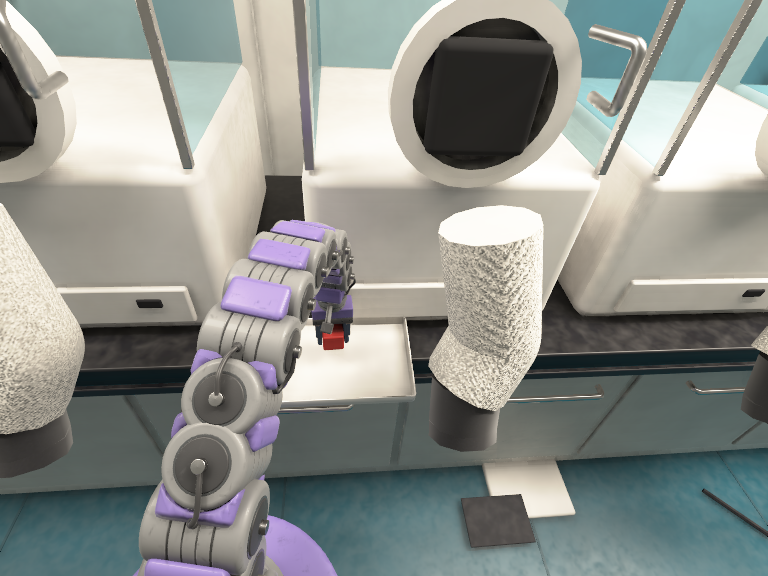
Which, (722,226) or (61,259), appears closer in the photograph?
(61,259)

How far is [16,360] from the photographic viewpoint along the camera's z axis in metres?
0.69

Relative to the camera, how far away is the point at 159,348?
1096 mm

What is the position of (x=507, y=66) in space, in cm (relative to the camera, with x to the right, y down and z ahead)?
(20.5, -36.8, 69.8)

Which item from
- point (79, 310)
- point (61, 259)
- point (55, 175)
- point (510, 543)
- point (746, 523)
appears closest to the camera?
point (55, 175)

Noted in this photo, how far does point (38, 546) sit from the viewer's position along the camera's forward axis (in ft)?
5.05

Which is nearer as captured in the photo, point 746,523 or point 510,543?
point 510,543

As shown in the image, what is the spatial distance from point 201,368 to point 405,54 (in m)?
0.57

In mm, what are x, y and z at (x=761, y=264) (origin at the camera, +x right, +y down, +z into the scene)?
(1042, -65, 1159)

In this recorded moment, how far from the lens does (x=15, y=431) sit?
0.74 metres

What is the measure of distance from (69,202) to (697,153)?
143.9cm

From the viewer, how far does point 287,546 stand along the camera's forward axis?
0.64m

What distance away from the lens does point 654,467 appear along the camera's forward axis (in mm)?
1907

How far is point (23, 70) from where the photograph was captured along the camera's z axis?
1.868 ft

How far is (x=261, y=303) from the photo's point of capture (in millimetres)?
500

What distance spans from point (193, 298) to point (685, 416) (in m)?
1.86

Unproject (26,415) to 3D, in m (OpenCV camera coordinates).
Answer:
(-0.628, 0.224, 0.738)

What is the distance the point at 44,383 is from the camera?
2.395ft

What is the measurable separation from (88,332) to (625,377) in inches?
65.27

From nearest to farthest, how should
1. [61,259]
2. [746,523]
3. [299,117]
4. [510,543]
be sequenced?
[61,259] → [510,543] → [746,523] → [299,117]

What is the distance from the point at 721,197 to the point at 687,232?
10.4 cm

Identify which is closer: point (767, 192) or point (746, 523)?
point (767, 192)

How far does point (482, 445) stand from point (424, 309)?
40.2 cm
